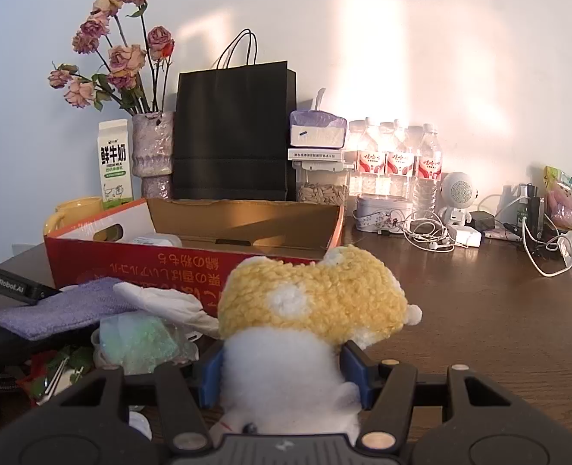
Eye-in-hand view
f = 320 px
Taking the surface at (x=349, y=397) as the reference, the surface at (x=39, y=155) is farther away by 0.782 m.
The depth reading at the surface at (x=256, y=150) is 0.625 m.
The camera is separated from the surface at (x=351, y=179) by 0.636 m.
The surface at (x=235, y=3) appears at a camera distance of 0.649 m.
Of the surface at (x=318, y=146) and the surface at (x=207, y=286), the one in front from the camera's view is the surface at (x=207, y=286).
